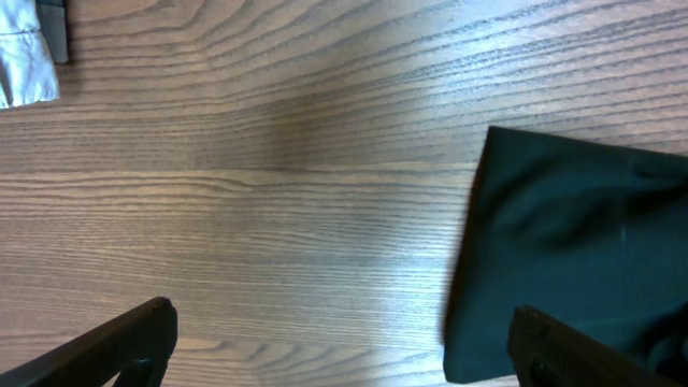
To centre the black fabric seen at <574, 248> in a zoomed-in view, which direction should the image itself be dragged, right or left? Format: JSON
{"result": "left"}

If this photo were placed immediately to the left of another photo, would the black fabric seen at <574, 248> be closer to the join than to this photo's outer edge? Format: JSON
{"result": "yes"}

